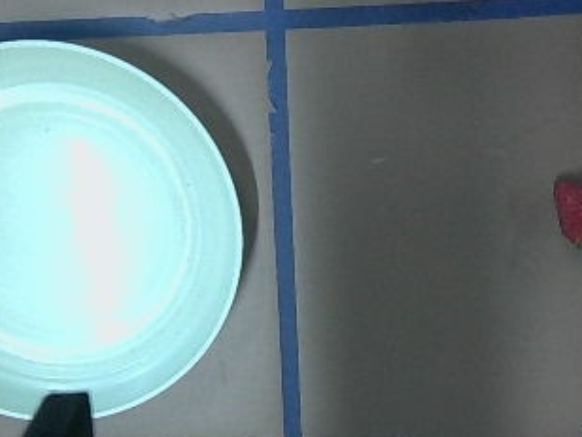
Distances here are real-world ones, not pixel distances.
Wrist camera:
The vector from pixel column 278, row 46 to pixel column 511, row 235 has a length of 6.2 inches.
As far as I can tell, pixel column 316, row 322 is 18.8 inches from the camera.
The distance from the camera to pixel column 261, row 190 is 18.1 inches.
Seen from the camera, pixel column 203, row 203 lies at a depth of 17.7 inches.
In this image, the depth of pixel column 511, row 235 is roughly 18.3 inches.
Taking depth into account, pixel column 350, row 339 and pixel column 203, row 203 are 4.4 inches apart.
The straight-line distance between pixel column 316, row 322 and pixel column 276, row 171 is 3.4 inches.
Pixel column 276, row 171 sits 18.0 inches from the camera.
